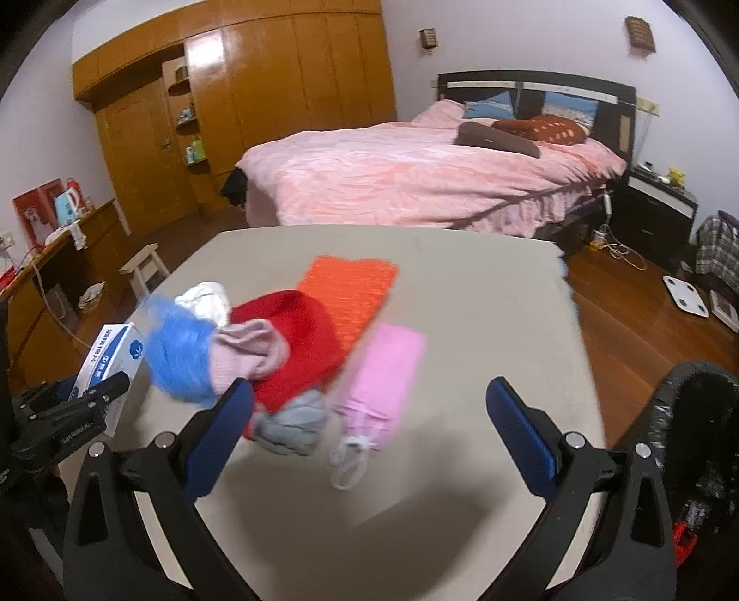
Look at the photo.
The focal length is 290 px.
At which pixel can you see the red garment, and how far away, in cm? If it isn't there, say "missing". 296,342, 17.6 cm
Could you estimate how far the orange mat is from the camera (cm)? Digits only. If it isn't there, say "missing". 24.5
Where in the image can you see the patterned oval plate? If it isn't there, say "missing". missing
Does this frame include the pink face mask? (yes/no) Yes
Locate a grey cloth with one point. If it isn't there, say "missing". 296,426
